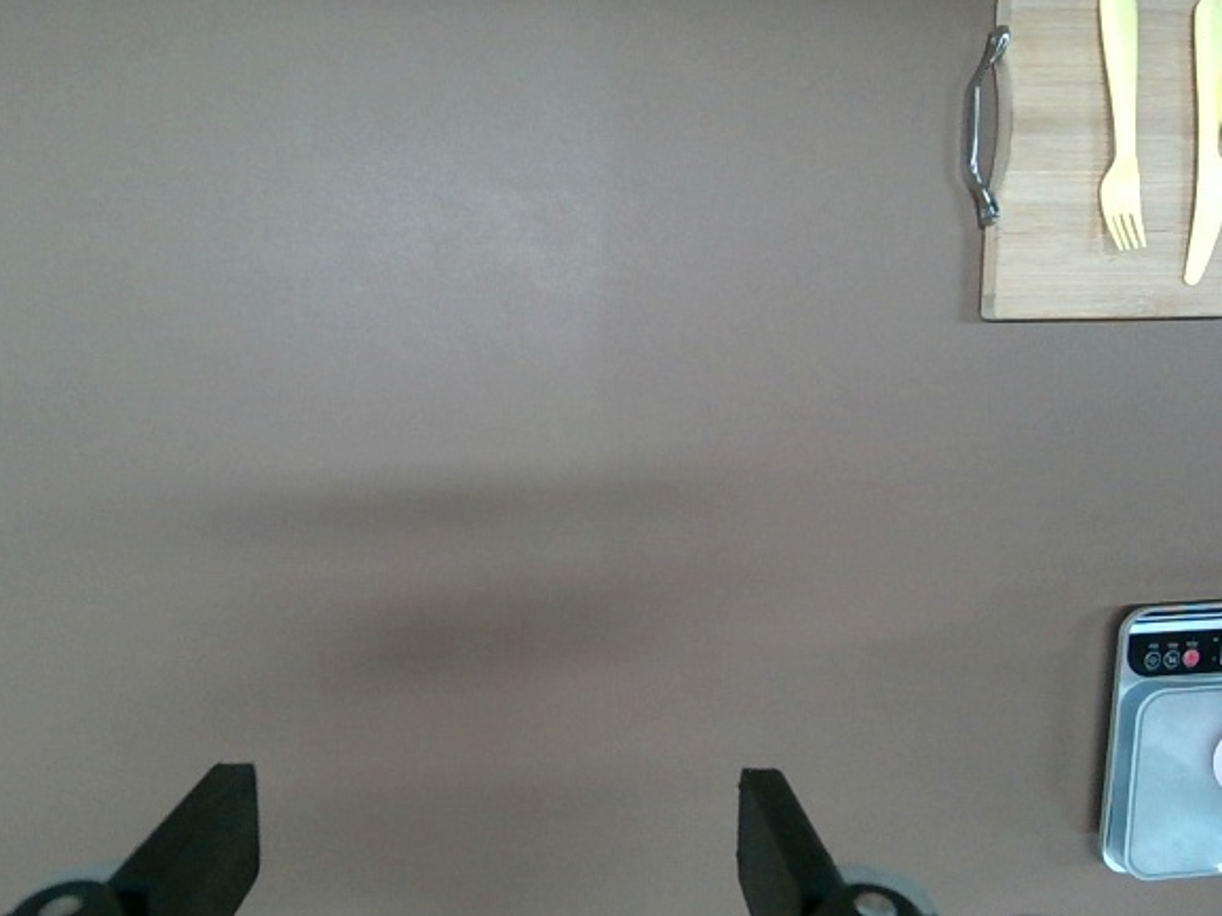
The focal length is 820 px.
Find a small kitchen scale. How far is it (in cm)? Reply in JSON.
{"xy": [1163, 769], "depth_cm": 56.6}
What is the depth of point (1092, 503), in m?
0.561
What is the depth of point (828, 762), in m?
0.572
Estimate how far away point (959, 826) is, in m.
0.591
